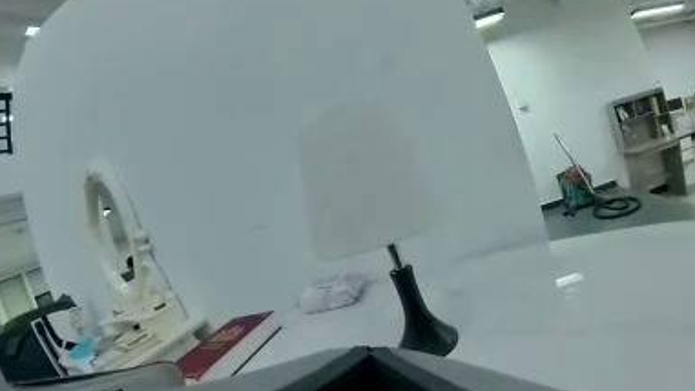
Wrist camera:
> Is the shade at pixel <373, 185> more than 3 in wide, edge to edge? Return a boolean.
True
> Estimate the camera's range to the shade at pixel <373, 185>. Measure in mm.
304
